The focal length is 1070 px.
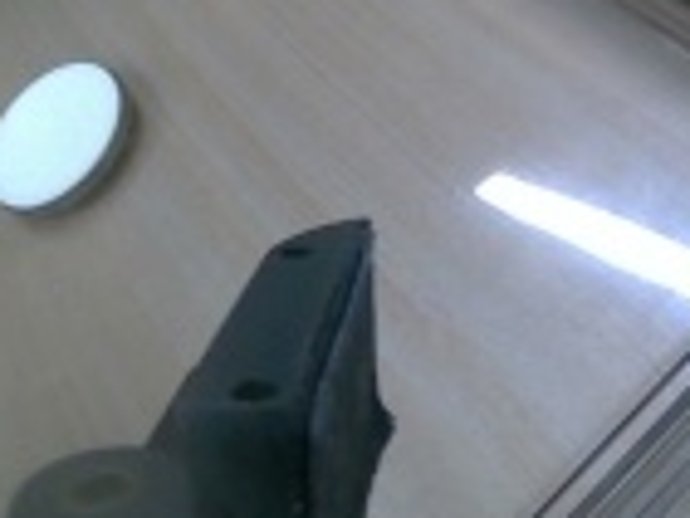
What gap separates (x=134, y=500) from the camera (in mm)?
71

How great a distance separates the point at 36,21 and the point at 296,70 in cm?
8.9

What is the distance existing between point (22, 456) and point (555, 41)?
0.125m

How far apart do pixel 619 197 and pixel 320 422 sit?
0.100m

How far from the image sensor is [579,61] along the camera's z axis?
0.584ft

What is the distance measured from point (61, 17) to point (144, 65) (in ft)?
0.126

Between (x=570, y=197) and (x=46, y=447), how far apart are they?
0.355 feet

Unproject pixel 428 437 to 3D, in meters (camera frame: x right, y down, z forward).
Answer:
(0.013, 0.027, 0.164)

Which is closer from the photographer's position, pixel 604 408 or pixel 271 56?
pixel 604 408

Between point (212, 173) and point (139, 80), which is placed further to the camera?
point (139, 80)

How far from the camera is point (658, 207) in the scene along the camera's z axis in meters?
0.158

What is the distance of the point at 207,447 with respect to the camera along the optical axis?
0.243 feet

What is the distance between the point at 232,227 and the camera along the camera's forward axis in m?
0.206

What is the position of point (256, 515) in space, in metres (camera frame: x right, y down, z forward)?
(-0.006, 0.018, 0.074)

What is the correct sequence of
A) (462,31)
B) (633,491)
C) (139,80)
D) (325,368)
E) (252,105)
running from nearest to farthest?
(325,368), (633,491), (462,31), (252,105), (139,80)

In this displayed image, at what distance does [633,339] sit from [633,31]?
5.6cm

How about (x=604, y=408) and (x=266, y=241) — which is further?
(x=266, y=241)

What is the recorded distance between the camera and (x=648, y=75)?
16.9cm

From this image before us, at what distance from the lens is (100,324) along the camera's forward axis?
214 mm

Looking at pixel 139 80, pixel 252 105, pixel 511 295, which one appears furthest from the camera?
pixel 139 80

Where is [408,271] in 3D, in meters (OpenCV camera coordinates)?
(0.011, 0.002, 0.179)

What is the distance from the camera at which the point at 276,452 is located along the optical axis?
0.240ft

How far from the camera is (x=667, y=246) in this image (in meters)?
0.155
